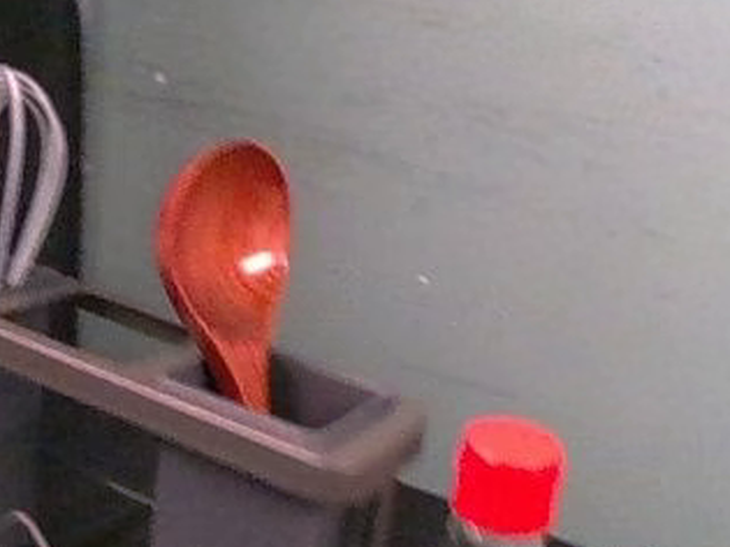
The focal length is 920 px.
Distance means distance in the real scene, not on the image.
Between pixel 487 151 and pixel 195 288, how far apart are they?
566 millimetres

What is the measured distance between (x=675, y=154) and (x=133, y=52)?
0.56 metres

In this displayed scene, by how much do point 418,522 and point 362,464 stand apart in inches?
11.89

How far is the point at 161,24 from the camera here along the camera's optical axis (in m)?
0.94

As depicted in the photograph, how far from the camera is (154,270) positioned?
1.01 meters

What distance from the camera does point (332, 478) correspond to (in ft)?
0.83

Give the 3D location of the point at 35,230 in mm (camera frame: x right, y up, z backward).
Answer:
(-128, 17, -353)

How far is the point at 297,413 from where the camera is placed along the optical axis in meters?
0.32

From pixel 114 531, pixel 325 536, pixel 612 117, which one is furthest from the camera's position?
pixel 612 117

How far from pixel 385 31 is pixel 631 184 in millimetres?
263

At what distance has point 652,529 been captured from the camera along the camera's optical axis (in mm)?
835

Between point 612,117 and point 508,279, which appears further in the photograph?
point 508,279

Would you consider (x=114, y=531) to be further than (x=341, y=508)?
Yes

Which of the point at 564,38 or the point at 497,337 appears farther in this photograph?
the point at 497,337

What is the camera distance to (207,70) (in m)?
0.93

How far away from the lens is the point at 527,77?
2.605ft

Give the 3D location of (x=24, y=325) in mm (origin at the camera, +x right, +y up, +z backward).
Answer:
(-124, -19, -331)

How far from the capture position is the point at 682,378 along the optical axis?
0.79 m

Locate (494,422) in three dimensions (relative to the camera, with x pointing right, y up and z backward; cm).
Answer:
(3.8, -4.4, -27.1)

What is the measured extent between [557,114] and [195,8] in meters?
0.39

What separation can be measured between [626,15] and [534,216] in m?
0.19

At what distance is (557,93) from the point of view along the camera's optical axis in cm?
78.6

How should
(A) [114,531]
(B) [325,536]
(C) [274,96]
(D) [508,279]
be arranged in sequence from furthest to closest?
(C) [274,96]
(D) [508,279]
(A) [114,531]
(B) [325,536]
